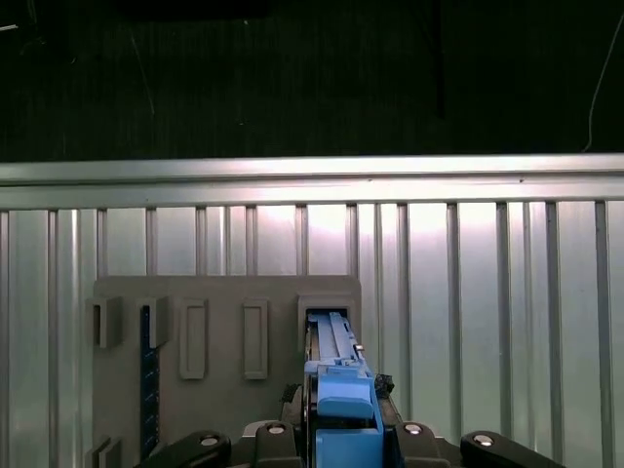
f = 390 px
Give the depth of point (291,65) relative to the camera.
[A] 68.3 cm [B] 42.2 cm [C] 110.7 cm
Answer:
C
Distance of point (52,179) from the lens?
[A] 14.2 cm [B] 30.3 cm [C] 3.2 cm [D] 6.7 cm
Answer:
B
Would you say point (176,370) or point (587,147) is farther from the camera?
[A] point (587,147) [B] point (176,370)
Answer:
A
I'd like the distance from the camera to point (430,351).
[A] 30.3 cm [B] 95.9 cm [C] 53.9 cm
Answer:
A
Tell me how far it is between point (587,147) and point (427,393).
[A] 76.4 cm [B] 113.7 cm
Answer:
B
